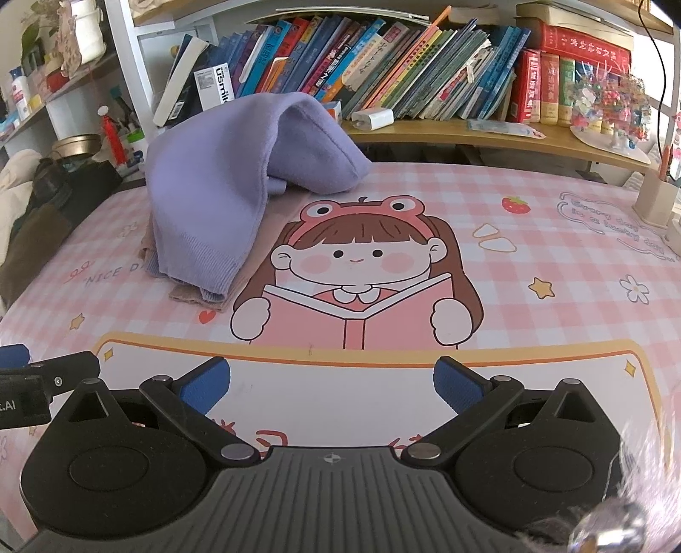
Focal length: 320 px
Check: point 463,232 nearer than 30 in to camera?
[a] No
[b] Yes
b
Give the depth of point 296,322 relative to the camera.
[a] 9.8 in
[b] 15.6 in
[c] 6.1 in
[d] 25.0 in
a
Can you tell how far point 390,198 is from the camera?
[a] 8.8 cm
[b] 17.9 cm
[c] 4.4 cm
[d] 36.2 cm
d
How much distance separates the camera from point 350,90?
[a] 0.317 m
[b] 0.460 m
b
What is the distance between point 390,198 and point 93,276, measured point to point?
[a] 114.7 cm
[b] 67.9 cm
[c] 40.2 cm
c
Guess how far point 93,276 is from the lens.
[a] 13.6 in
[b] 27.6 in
a
